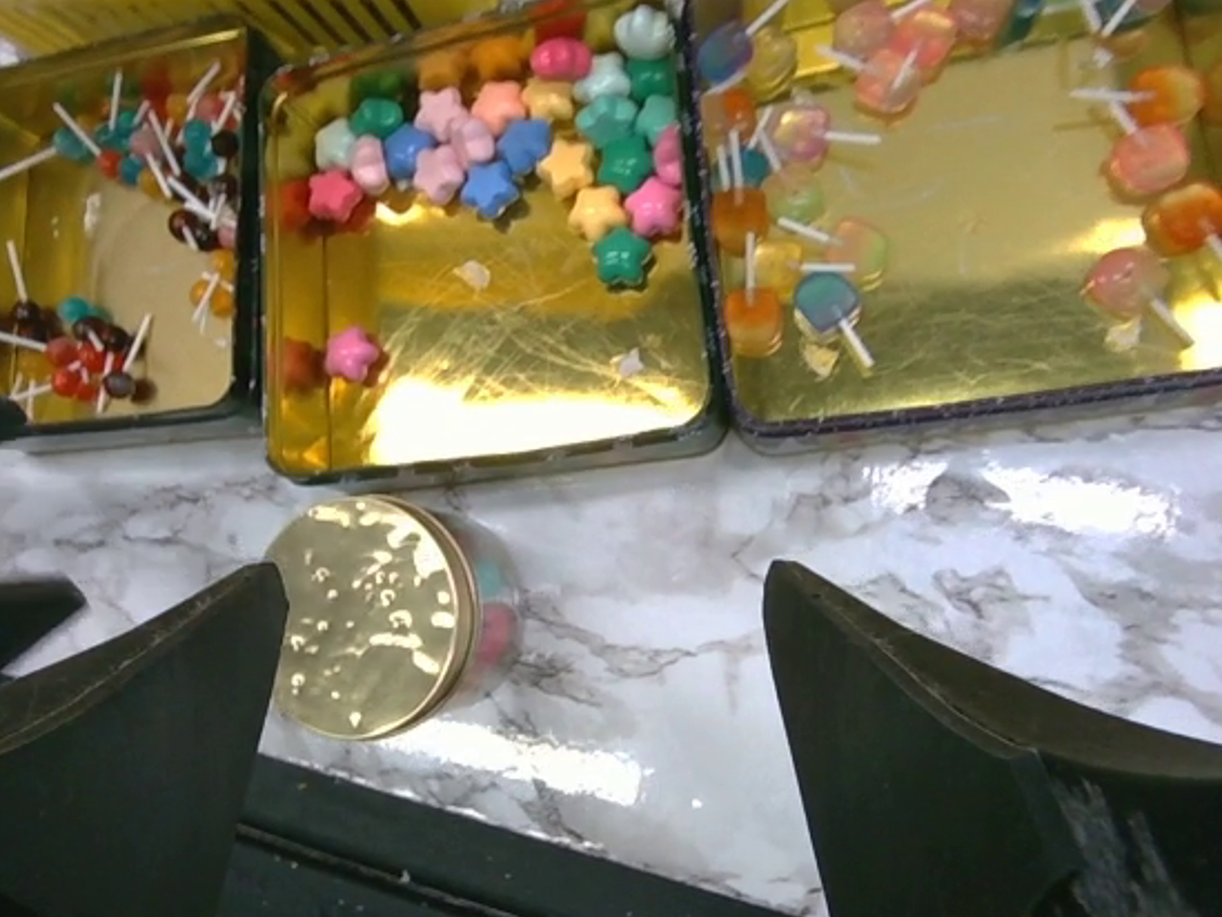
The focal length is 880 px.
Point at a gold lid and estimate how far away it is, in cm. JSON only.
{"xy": [379, 588], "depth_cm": 29.5}
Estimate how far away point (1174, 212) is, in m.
0.290
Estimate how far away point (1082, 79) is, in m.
0.314
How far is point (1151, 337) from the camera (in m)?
0.293
